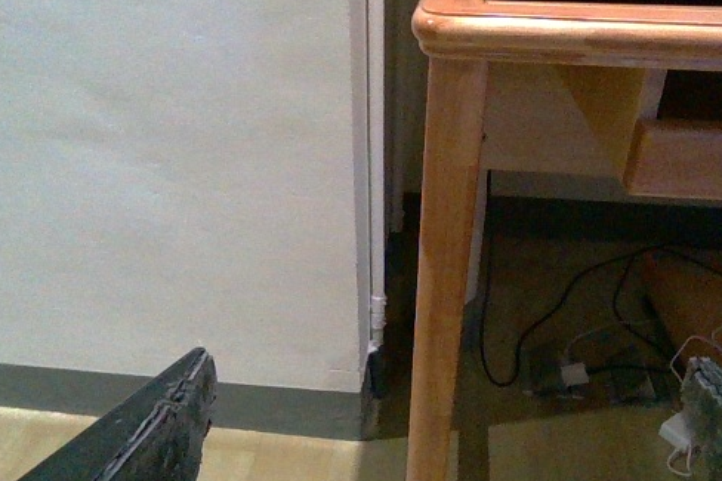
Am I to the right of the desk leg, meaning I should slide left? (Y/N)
N
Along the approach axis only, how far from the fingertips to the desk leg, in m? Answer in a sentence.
Along the gripper's pointing direction, the desk leg lies ahead of the fingertips by 0.296 m.
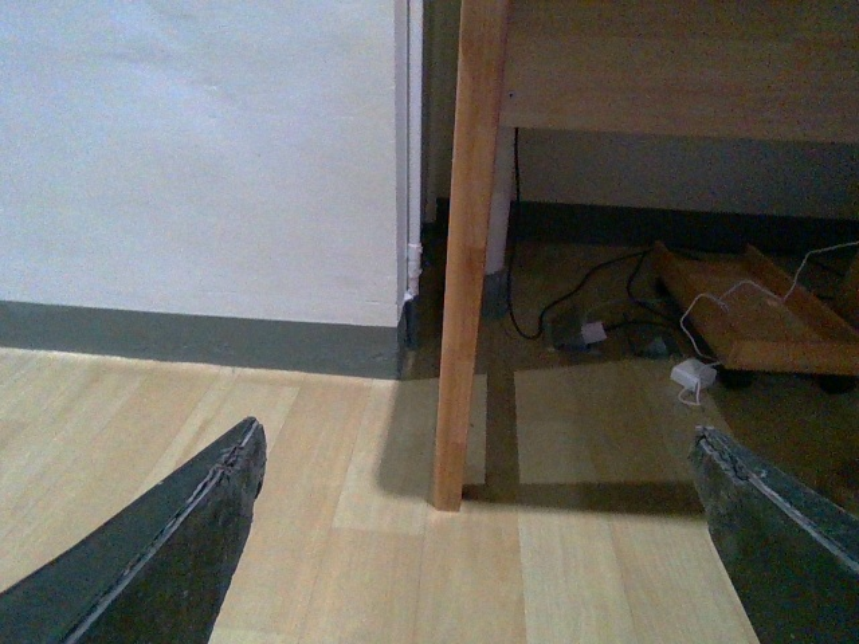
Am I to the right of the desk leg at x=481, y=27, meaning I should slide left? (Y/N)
N
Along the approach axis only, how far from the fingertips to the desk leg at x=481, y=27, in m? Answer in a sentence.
Along the gripper's pointing direction, the desk leg at x=481, y=27 lies ahead of the fingertips by 0.409 m.
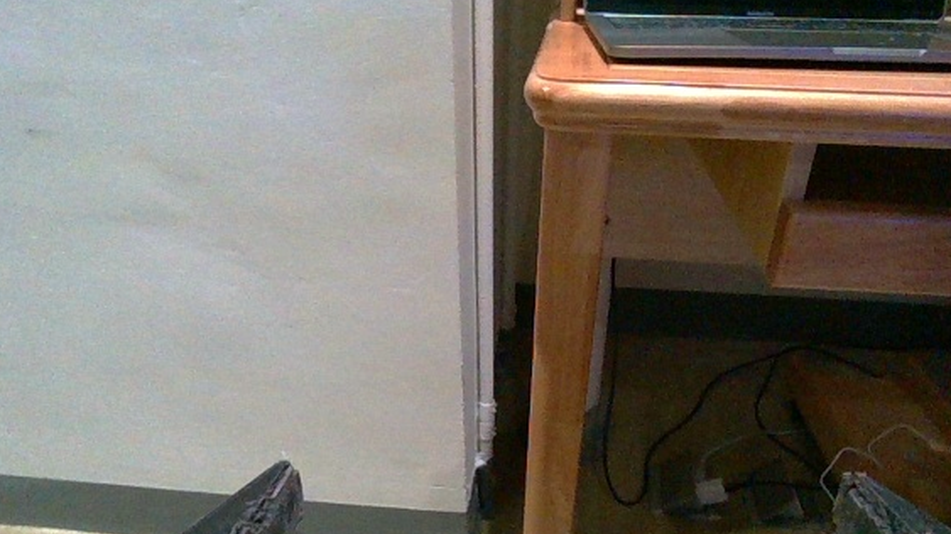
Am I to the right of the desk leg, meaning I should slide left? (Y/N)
N
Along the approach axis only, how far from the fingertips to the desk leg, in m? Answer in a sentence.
Along the gripper's pointing direction, the desk leg lies ahead of the fingertips by 0.296 m.
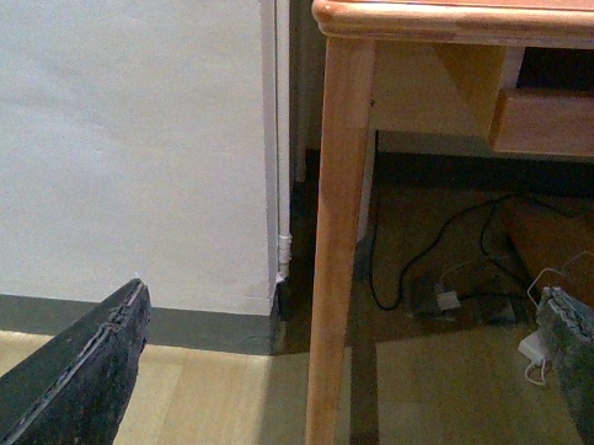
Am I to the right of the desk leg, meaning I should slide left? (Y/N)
N
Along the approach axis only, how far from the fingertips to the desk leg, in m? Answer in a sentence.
Along the gripper's pointing direction, the desk leg lies ahead of the fingertips by 0.296 m.
